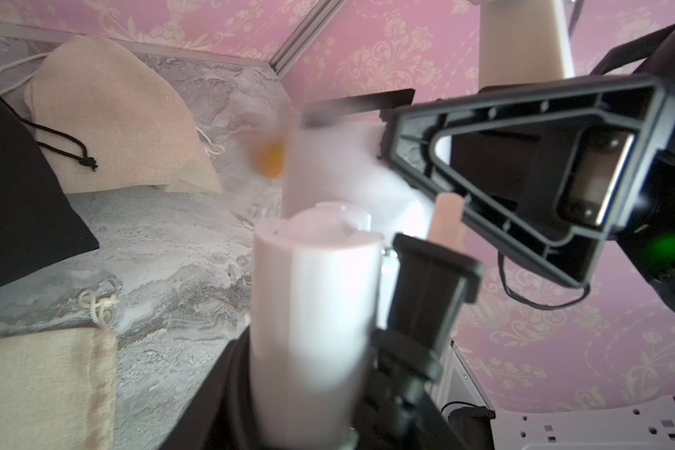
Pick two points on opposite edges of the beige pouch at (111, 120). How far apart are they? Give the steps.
Actual span ~ 19.5 cm
Edges: (76, 36), (138, 185)
Span in pixels = sqrt((138 - 76)**2 + (185 - 36)**2) = 161 px
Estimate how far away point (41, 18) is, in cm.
39.4
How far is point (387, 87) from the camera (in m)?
0.692
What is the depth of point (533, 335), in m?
0.639
